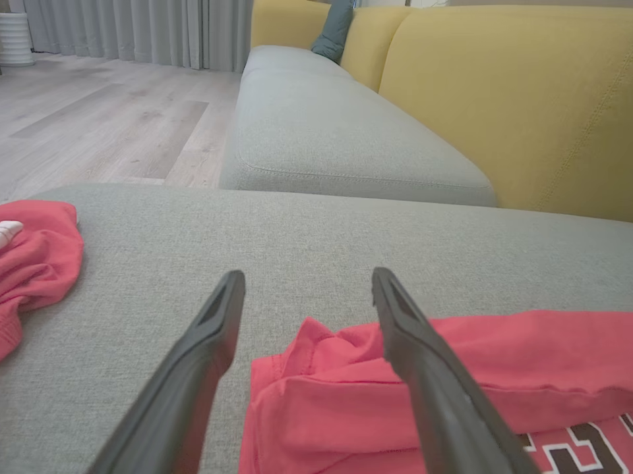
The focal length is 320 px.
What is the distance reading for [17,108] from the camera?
5.242ft

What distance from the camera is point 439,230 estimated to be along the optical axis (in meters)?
0.376

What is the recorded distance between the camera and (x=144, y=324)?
0.211m

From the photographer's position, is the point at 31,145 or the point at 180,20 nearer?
the point at 31,145

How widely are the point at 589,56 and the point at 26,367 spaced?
2.792ft

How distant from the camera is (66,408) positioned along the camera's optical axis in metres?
0.160

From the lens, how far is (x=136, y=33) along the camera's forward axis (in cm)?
304.9

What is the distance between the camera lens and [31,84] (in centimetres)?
201.4

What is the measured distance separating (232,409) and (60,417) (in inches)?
3.54

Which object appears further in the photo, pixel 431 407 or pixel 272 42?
pixel 272 42

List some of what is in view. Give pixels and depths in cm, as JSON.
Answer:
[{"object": "garment", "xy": [543, 362], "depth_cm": 20.1}]

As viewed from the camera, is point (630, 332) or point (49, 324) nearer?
point (49, 324)

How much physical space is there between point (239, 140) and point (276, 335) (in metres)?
0.538

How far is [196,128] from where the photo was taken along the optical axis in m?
1.723

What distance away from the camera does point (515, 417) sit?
0.582 ft

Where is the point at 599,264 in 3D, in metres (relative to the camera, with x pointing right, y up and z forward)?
(0.317, -0.031, 0.359)

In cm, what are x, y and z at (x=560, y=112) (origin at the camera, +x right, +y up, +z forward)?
(45.1, 23.0, 60.3)

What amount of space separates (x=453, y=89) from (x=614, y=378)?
0.925m
